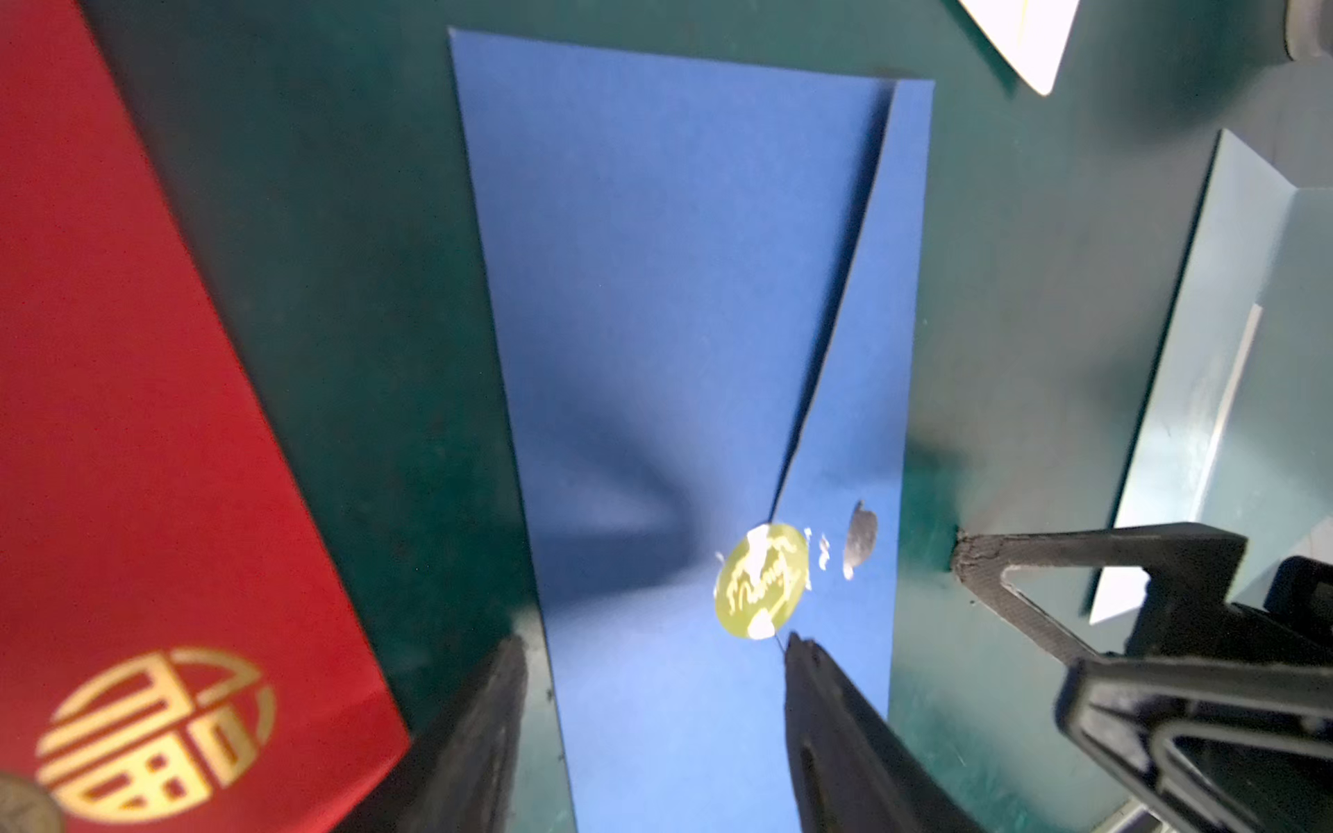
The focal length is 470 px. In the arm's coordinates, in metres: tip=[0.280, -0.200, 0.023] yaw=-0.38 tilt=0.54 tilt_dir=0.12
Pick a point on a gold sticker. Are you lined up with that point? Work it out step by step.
Gold sticker: at (766, 570)
Spot straight below the gripper: (631, 624)
Offset right in the picture ≈ 0.039 m
Offset up in the picture ≈ 0.002 m
Picture right, in the arm's axes = (cos(yaw), sin(yaw)) = (cos(-0.38), sin(-0.38)) = (0.929, -0.371)
Picture up, in the arm's axes = (-sin(yaw), cos(yaw)) = (0.371, 0.929)
Move = offset right × picture right + offset up × picture up = 0.039 × (0.929, -0.371) + 0.002 × (0.371, 0.929) = (0.037, -0.013) m
Goal = tip + move = (0.280, -0.200) + (0.037, -0.013) = (0.317, -0.213) m
Length of the move = √(0.037² + (-0.013)²) = 0.039 m
Lined up (within 0.02 m)? 0.039 ≥ 0.02, so no
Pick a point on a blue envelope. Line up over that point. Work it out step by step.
Blue envelope: at (700, 198)
Spot straight below the gripper: (631, 624)
Offset right in the picture ≈ 0.016 m
Offset up in the picture ≈ 0.087 m
Picture right, in the arm's axes = (cos(yaw), sin(yaw)) = (cos(-0.38), sin(-0.38)) = (0.929, -0.371)
Picture up, in the arm's axes = (-sin(yaw), cos(yaw)) = (0.371, 0.929)
Move = offset right × picture right + offset up × picture up = 0.016 × (0.929, -0.371) + 0.087 × (0.371, 0.929) = (0.047, 0.075) m
Goal = tip + move = (0.280, -0.200) + (0.047, 0.075) = (0.327, -0.125) m
Length of the move = √(0.047² + 0.075²) = 0.089 m
Lined up before moving (within 0.02 m)? 0.089 ≥ 0.02, so no
